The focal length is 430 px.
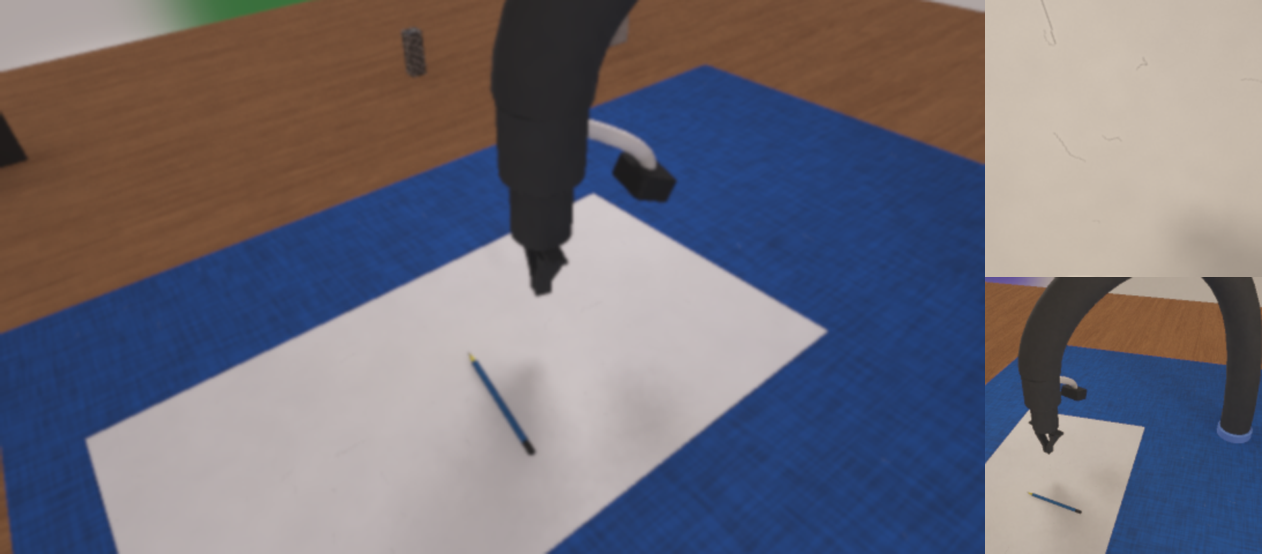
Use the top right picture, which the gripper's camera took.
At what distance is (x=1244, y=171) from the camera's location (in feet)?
0.587

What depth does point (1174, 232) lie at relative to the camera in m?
0.192

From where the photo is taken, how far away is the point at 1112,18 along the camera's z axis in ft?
0.500

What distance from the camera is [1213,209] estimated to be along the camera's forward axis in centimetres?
18.7

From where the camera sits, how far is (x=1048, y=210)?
187 millimetres
